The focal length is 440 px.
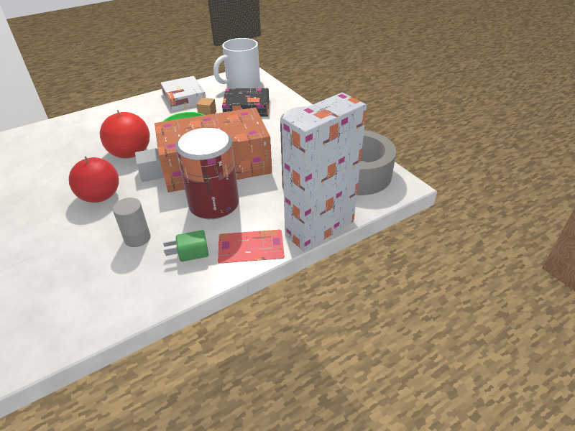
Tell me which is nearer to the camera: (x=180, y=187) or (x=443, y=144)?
(x=180, y=187)

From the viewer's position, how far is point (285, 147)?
50.5cm

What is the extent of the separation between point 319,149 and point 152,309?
0.267 meters

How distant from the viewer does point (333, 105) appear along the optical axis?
504 millimetres

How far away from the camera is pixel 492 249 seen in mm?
1843

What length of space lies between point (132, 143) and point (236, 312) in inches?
40.67

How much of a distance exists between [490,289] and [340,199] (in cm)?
135.4

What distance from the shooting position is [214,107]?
0.856 metres

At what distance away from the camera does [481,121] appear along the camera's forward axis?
2.620 meters

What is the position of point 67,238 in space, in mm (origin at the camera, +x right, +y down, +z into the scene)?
(-302, 32, 609)

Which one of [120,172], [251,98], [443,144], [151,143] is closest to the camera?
[120,172]

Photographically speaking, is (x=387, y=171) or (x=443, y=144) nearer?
(x=387, y=171)

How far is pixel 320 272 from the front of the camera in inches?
69.54

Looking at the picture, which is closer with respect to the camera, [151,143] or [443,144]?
[151,143]

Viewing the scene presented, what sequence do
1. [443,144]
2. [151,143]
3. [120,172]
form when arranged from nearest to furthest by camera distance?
[120,172], [151,143], [443,144]

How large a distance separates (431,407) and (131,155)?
3.801 feet

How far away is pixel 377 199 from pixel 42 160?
56.1 centimetres

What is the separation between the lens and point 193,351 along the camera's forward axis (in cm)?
151.3

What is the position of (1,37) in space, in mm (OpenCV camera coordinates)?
(-1442, -896, 2240)

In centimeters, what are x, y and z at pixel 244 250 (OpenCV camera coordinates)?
(-5.7, 4.6, 58.5)

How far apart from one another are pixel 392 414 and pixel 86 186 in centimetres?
113.4

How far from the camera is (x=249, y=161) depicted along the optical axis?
68.6cm

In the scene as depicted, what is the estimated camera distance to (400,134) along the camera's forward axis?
2.523m
